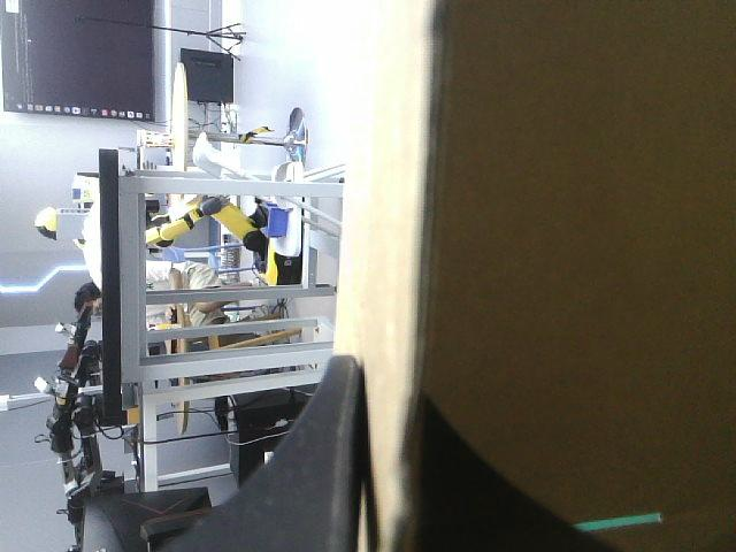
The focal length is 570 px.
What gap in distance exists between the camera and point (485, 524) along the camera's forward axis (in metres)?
0.062

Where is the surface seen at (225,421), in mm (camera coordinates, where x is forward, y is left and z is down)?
(2945, 708, 897)

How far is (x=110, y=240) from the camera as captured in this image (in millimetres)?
1398

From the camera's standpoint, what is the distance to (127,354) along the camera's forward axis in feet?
4.946

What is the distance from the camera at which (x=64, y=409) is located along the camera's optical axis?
2171 millimetres

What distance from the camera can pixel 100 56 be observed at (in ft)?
13.637

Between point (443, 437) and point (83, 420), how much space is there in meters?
2.450

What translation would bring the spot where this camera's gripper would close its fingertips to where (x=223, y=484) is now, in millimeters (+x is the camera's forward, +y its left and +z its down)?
(2792, 711, 1175)

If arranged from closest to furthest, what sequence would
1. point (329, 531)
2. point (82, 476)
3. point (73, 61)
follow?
1. point (329, 531)
2. point (82, 476)
3. point (73, 61)

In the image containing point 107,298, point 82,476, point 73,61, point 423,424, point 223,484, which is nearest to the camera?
point 423,424

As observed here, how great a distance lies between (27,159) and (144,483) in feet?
9.057

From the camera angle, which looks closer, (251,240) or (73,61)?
(251,240)

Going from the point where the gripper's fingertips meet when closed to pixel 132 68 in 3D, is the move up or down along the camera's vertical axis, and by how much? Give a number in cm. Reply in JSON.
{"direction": "up", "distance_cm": 136.5}

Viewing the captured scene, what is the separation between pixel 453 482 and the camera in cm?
7.2

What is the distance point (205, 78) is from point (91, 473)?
3.010 metres

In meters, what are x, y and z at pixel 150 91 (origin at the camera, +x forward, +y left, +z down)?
(4.322, 1.609, -1.182)

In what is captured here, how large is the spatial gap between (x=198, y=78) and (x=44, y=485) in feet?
9.403

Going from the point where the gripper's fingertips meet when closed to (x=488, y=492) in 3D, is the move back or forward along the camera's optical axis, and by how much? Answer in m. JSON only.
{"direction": "back", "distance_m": 0.051}

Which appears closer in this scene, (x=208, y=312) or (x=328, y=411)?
(x=328, y=411)

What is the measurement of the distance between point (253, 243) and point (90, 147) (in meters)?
2.265

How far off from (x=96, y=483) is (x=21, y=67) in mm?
3071

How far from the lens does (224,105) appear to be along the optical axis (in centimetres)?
436.0

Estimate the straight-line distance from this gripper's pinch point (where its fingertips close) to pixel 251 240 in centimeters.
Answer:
257.5

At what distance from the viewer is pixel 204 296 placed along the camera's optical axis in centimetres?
230.9

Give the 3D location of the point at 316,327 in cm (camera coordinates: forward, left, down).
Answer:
(262.5, 21.5, 36.8)

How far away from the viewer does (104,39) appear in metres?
4.147
